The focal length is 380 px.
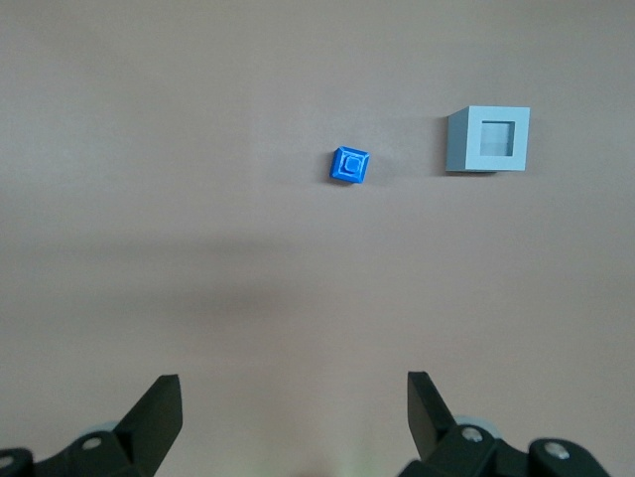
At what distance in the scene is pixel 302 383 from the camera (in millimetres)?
676

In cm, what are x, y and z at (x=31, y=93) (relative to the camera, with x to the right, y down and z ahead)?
(-45.1, -22.5, 58.7)

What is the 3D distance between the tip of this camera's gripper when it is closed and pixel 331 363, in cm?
54.5

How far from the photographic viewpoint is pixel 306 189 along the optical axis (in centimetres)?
63.0

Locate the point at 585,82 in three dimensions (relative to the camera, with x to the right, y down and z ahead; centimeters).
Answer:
(43.8, -25.9, 62.9)

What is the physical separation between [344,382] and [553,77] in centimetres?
62.6

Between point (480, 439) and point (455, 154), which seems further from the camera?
point (455, 154)

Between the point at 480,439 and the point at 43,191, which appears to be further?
the point at 43,191

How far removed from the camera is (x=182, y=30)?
23.05 inches

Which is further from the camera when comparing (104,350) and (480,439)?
(104,350)

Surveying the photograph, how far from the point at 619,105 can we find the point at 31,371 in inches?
43.11

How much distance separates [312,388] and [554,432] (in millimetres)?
470

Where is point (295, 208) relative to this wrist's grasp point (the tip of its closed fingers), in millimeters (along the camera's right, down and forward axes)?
(-34, -104, 478)

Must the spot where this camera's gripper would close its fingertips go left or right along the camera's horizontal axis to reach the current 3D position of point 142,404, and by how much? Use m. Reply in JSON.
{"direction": "left", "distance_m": 0.045}

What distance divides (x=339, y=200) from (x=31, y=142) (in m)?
0.50

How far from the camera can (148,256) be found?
0.63 m

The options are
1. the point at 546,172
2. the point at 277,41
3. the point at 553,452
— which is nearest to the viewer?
the point at 553,452

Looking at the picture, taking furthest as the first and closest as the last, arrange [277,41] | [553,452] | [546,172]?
[546,172], [277,41], [553,452]

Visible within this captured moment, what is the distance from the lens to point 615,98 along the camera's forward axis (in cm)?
63.5

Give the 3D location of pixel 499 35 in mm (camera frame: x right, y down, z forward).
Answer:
(287, -329, 611)

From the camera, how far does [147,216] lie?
0.62 metres

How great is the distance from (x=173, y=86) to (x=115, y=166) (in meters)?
0.16

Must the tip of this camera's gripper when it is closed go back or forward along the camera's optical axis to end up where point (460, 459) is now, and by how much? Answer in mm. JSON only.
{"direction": "back", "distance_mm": 68}

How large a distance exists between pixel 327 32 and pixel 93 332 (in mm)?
627

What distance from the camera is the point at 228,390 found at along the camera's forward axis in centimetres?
67.1

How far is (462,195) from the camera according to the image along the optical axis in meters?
0.64

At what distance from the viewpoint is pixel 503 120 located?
1.814 ft
